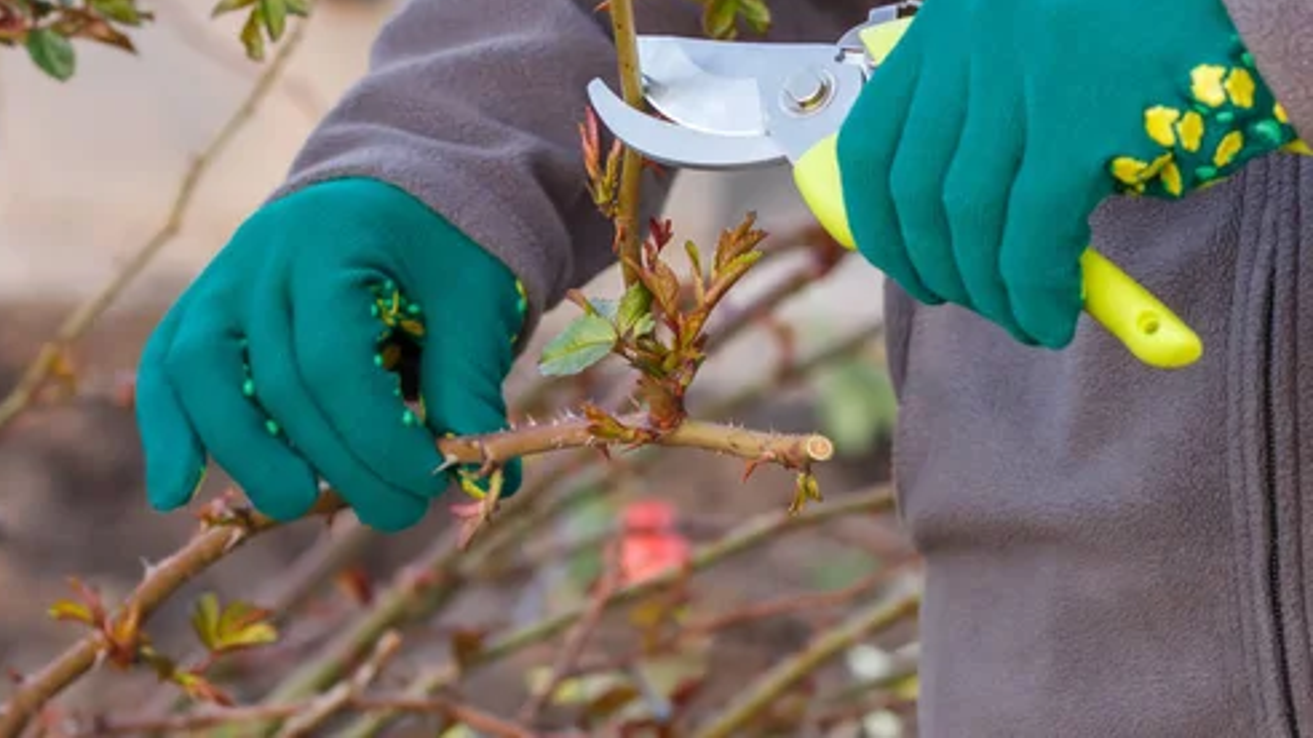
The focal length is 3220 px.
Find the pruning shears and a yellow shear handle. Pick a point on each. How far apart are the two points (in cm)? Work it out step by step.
Pruning shears: pixel (803, 135), depth ≈ 104.2 cm
Yellow shear handle: pixel (1095, 266), depth ≈ 94.8 cm
Difference across the image ≈ 8.7 cm
Depth difference = 104.2 − 94.8 = 9.4 cm
Total distance = √(difference across the image² + depth difference²) = √(8.7² + 9.4²) = 12.8 cm
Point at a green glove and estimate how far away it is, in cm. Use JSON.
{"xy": [1049, 113], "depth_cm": 92.5}
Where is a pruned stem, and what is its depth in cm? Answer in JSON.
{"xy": [648, 434], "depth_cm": 97.1}
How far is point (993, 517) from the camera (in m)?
1.132
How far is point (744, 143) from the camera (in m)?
1.059
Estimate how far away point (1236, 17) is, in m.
0.908
